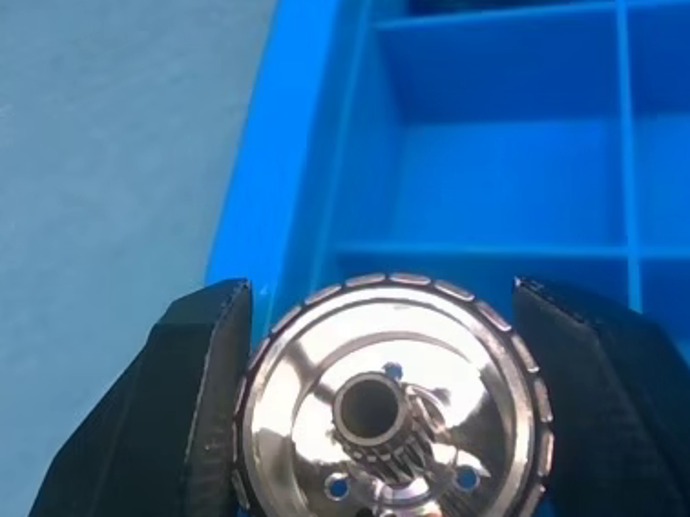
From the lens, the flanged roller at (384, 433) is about 8.8 cm away.
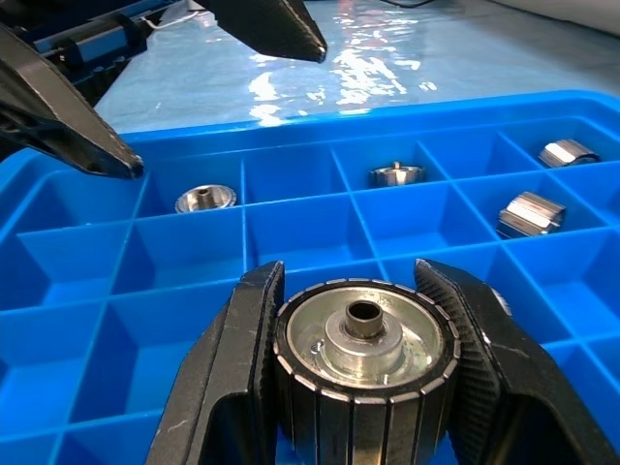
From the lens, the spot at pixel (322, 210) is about 19.2 cm away.
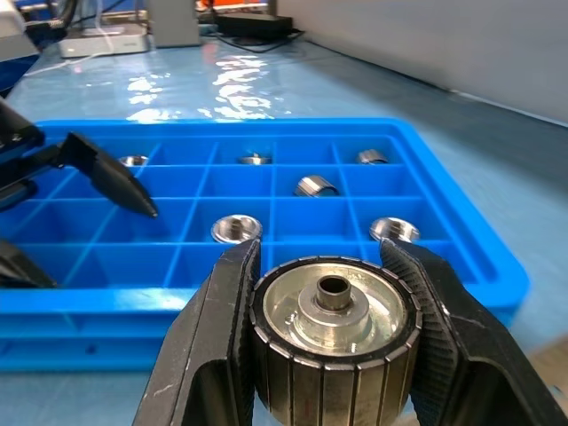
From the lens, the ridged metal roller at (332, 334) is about 6.4 cm away.
